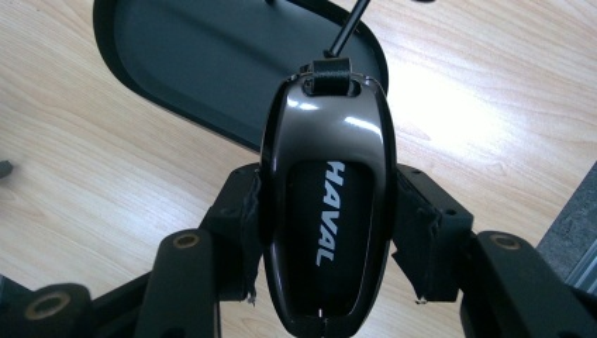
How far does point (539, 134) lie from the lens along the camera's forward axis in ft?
0.978

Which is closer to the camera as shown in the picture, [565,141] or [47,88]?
[565,141]

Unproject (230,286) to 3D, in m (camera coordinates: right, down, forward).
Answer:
(-0.017, 0.029, 0.076)

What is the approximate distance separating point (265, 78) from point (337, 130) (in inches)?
9.75

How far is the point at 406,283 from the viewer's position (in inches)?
13.08

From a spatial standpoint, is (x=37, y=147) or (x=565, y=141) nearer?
(x=565, y=141)

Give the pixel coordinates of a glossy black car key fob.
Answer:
[324, 141]

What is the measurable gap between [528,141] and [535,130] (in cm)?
1.2

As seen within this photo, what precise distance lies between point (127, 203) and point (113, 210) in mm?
20

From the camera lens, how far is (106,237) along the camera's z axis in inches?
14.14

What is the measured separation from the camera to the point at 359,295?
9.9cm

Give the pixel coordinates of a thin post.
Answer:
[348,27]

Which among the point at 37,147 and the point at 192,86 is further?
the point at 37,147

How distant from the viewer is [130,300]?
0.063 meters

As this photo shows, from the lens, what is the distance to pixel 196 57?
0.321 meters

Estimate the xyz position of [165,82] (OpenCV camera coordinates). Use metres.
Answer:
(-0.142, -0.093, 0.328)

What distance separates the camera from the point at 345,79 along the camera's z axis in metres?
0.085

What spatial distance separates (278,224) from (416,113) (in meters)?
0.258

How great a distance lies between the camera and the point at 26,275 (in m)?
0.377
